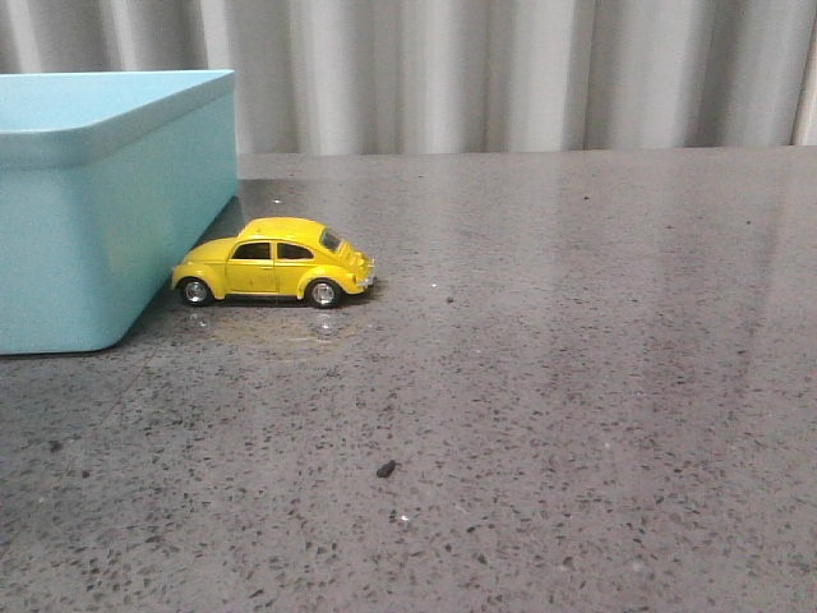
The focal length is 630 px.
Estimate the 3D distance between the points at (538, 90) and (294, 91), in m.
0.300
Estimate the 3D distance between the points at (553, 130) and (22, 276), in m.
0.584
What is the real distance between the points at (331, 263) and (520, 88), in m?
0.493
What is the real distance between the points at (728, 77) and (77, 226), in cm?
74.8
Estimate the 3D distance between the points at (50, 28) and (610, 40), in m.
0.637
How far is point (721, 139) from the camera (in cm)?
76.2
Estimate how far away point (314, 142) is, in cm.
75.5
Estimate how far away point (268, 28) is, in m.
0.730
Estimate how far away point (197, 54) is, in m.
0.786
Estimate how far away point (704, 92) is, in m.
0.784
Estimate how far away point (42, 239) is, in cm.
26.0
